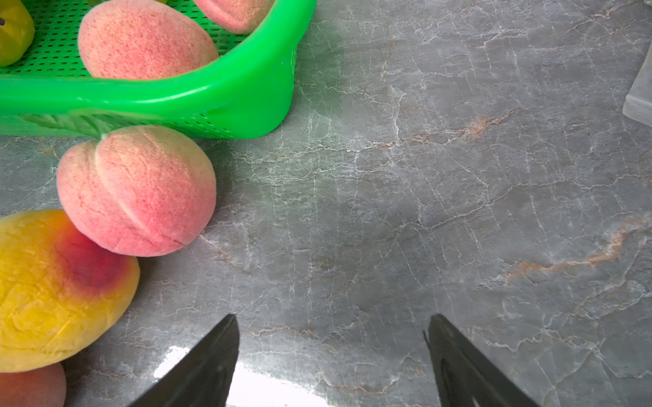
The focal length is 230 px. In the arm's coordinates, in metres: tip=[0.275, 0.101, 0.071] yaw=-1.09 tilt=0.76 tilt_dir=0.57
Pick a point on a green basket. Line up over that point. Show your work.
Green basket: at (229, 99)
Going straight down, the gripper lands at: (338, 307)
Gap right in the image ≈ -0.043 m
Gap up in the image ≈ 0.088 m
Image right, in the arm's axes = (cos(yaw), sin(yaw)) = (cos(-1.09), sin(-1.09)) = (0.462, -0.887)
Image up, in the arm's axes = (-sin(yaw), cos(yaw)) = (0.887, 0.462)
Move = gap right × image right + gap up × image up = -0.043 × (0.462, -0.887) + 0.088 × (0.887, 0.462) = (0.058, 0.079) m
Goal = tip + move = (0.275, 0.101) + (0.058, 0.079) = (0.333, 0.180) m
Length of the move = √(0.058² + 0.079²) = 0.098 m
Lined up before moving (within 0.02 m)? 0.098 ≥ 0.02, so no
